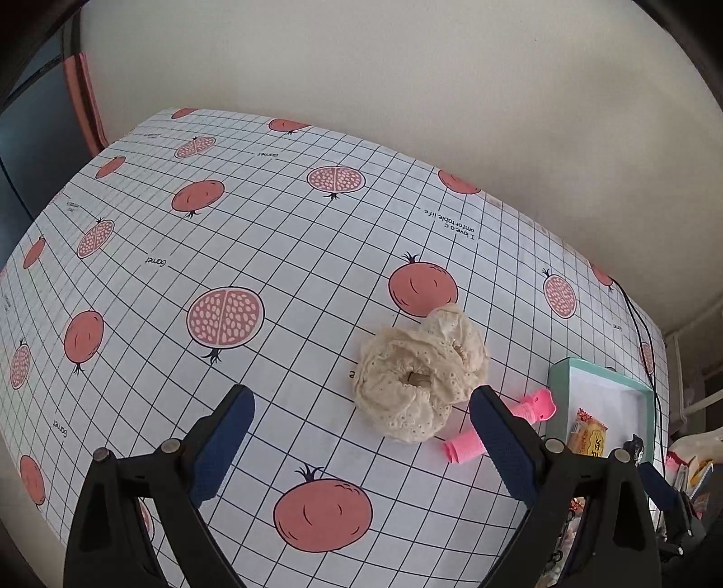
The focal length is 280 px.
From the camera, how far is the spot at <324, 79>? The depth is 14.1 in.
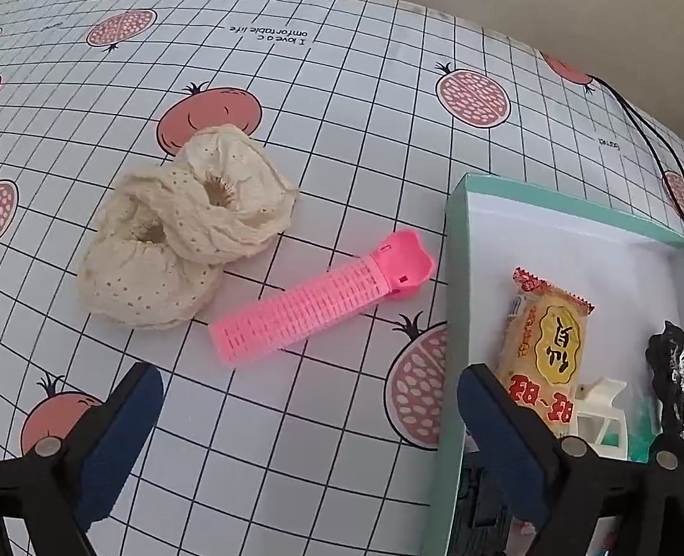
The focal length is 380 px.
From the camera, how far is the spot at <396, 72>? The depth is 10.3 in.
